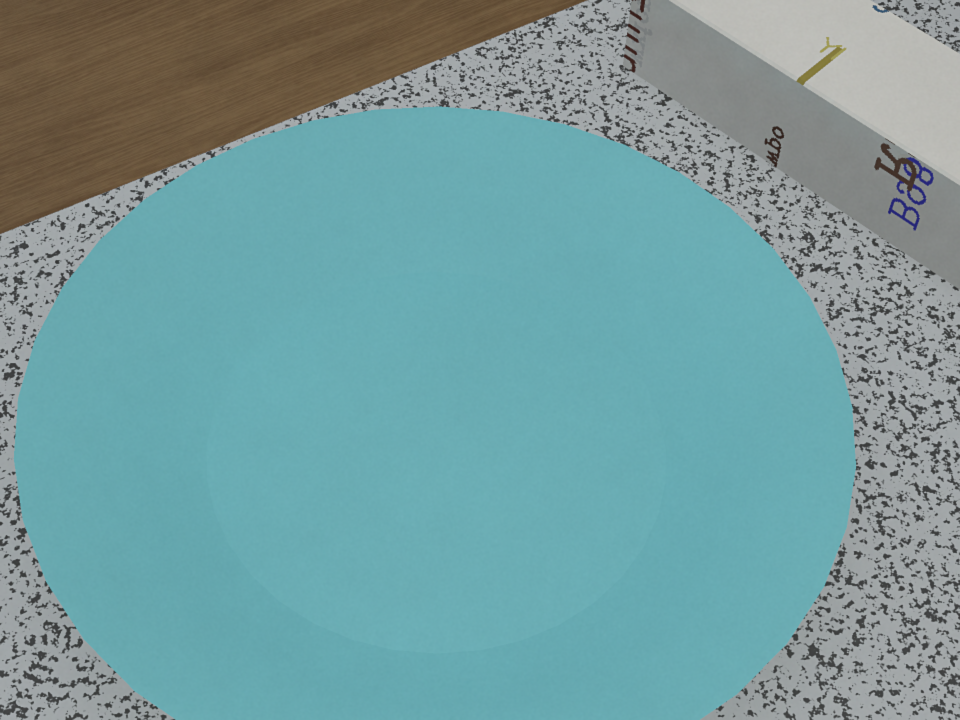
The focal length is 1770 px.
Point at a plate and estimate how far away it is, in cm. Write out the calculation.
Location: (434, 432)
Edge pixels: (17, 413), (852, 413)
Span in pixels = 852 − 17 = 835 px
Real span ≈ 20.2 cm
Depth = focal length × real span ÷ span in pixels = 1770 × 20.2 ÷ 835 = 42.8 cm
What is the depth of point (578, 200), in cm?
48.2
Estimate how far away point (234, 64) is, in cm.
154.9
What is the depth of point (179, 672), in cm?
38.8
